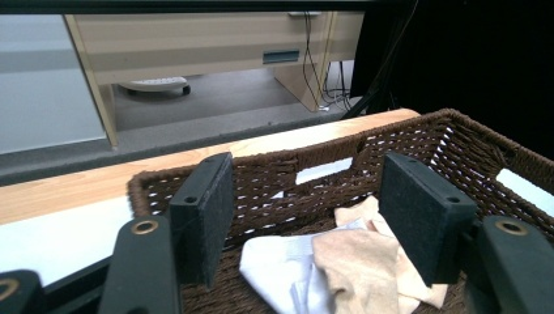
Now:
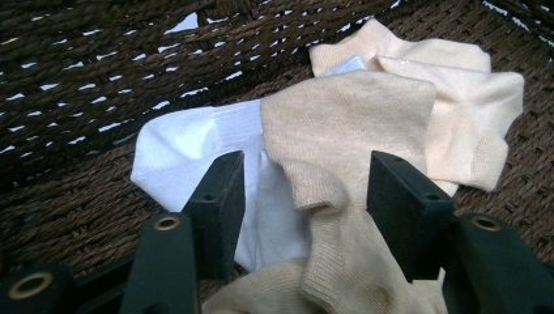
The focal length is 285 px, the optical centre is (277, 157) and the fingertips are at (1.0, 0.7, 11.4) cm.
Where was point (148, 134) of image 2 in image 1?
[248, 246]
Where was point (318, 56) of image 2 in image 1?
[339, 214]
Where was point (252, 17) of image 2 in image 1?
[308, 194]
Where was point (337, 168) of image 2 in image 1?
[349, 276]
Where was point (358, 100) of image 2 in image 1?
[360, 243]
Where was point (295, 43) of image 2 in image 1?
[327, 205]
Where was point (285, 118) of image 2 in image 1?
[323, 248]
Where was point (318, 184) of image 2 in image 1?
[340, 280]
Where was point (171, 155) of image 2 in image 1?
[259, 259]
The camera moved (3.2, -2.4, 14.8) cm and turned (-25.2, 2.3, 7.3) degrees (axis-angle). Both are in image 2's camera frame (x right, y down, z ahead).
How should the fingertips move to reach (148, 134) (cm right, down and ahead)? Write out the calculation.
In image 1: (248, 246)
Lens distortion: small
With the camera's turn undone = (248, 246) rotated by (25.2, -2.3, -7.3) degrees = (241, 122)
Parallax in x = 241 - 148 = 93 px
Pixels from centre = 241 - 277 = -36 px
Depth = (focal length * move right - pixels from centre * move ahead) / parallax = (285 * 3.2 - (-36) * 14.8) / 93 = (912 - (-532.8)) / 93 = 1444.8 / 93 = 15.5 cm
Right of the camera = (x - centre x) * depth / focal length = (148 - 277) * 15.5 / 285 = -7.0 cm
Down from the camera = (y - centre y) * depth / focal length = (134 - 157) * 15.5 / 285 = -1.3 cm
Offset = (right, down, depth) - fingertips = (-7.0, -1.3, 15.5) - (1.0, 0.7, 11.4) = (-8.0, -2.0, 4.1) cm
Between the fingers? no
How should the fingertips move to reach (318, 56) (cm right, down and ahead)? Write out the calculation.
In image 1: (339, 214)
Lens distortion: small
With the camera's turn undone = (339, 214) rotated by (25.2, -2.3, -7.3) degrees = (326, 79)
Parallax in y = 79 - 56 = 23 px
Pixels from centre = 79 - 157 = -78 px
Depth = (focal length * move down - pixels from centre * move ahead) / parallax = (285 * (-2.4) - (-78) * 14.8) / 23 = (-684 - (-1154.4)) / 23 = 470.4 / 23 = 20.5 cm
Right of the camera = (x - centre x) * depth / focal length = (318 - 277) * 20.5 / 285 = 2.9 cm
Down from the camera = (y - centre y) * depth / focal length = (56 - 157) * 20.5 / 285 = -7.3 cm
Offset = (right, down, depth) - fingertips = (2.9, -7.3, 20.5) - (1.0, 0.7, 11.4) = (1.9, -8.0, 9.1) cm
Between the fingers? no
